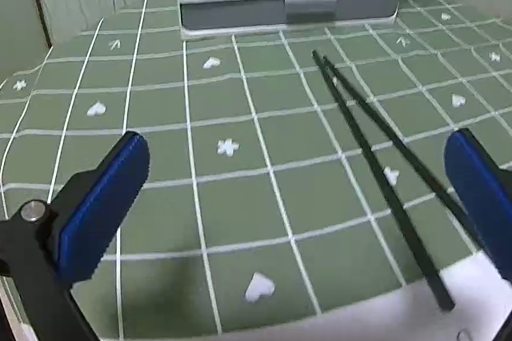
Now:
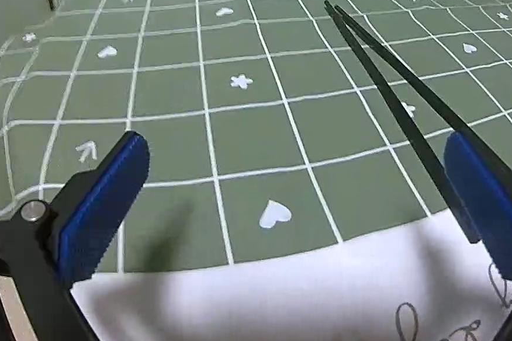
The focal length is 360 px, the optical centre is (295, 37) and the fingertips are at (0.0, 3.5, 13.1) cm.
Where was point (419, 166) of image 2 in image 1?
[398, 236]
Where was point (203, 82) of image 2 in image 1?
[190, 147]
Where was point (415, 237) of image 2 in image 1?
[389, 306]
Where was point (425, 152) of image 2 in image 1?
[404, 222]
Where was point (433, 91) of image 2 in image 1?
[416, 154]
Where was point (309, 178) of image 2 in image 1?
[292, 250]
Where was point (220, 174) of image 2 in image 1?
[208, 246]
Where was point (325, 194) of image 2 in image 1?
[306, 267]
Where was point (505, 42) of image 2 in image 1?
[494, 90]
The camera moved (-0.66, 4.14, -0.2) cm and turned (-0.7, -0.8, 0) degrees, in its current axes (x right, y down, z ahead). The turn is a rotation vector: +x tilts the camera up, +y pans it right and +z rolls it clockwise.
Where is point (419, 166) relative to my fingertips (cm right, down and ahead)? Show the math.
Match in image 1: (398, 236)
Lens distortion: too large to triangulate
Estimated depth: about 18.1 cm
Right of the camera: about 6.8 cm
Down from the camera: about 7.1 cm
From the fingertips = (right, down, depth) - fingertips = (6.8, 7.1, 18.1) - (0.0, 3.5, 13.1) = (6.8, 3.6, 5.0) cm
Between the fingers? no
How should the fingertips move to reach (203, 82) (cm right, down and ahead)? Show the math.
Match in image 1: (190, 147)
Lens distortion: too large to triangulate
Estimated depth: about 23.2 cm
Right of the camera: about -6.1 cm
Down from the camera: about 3.0 cm
From the fingertips = (right, down, depth) - fingertips = (-6.1, 3.0, 23.2) - (0.0, 3.5, 13.1) = (-6.1, -0.5, 10.1) cm
Between the fingers? no
